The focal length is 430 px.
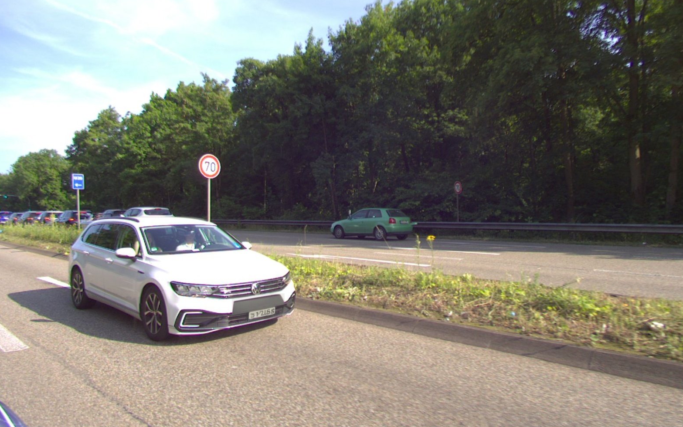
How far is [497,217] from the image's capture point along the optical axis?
2253 cm

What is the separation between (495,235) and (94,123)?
62628mm

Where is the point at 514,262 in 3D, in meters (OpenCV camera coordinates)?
(4.01, 1.12, 9.97)

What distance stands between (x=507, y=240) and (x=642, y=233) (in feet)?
15.6

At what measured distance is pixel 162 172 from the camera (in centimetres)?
5104

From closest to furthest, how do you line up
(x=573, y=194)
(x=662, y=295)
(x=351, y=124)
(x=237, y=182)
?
(x=662, y=295) → (x=573, y=194) → (x=351, y=124) → (x=237, y=182)

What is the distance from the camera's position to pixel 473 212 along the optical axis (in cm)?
2418

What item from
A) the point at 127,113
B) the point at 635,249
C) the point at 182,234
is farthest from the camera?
the point at 127,113

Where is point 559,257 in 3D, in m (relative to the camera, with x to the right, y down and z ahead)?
(5.65, 1.11, 11.09)

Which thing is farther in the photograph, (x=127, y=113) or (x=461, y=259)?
(x=127, y=113)

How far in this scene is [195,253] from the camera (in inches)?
247

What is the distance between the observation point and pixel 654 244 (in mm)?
14653

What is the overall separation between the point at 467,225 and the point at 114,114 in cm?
6042

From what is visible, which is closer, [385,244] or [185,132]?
[385,244]

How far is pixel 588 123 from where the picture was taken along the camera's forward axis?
19339 millimetres

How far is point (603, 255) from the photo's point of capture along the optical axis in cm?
1169

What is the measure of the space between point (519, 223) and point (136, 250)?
19485 millimetres

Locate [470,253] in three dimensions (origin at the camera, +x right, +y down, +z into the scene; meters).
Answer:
(3.81, 1.14, 12.70)

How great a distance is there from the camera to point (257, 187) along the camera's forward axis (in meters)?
43.0

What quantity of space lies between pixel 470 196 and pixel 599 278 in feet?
51.0

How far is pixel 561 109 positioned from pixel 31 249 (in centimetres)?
2525

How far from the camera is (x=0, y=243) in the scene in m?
24.4
